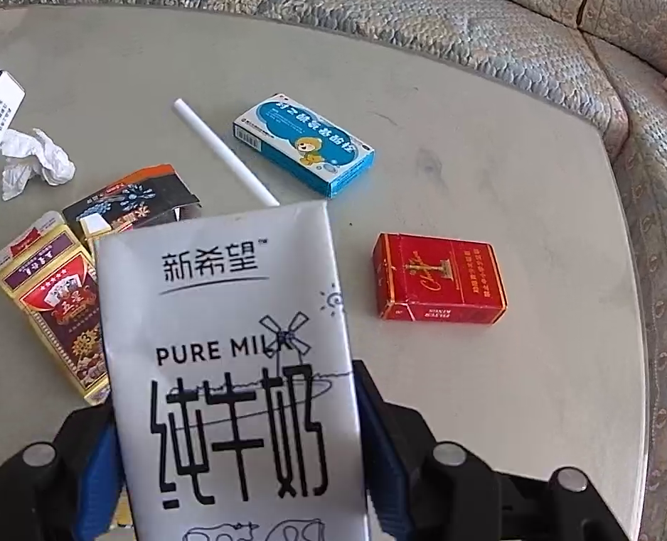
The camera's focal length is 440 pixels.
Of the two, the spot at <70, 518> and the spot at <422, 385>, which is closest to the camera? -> The spot at <70, 518>.
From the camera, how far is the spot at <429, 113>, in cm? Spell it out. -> Forty-four centimetres.
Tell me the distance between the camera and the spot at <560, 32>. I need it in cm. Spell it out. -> Ninety-three centimetres.
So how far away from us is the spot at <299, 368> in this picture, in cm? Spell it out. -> Eight centimetres.
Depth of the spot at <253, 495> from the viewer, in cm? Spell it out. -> Eight centimetres.
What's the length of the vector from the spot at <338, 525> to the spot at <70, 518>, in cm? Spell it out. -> Five centimetres.
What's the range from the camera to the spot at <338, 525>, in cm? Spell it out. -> Eight centimetres.
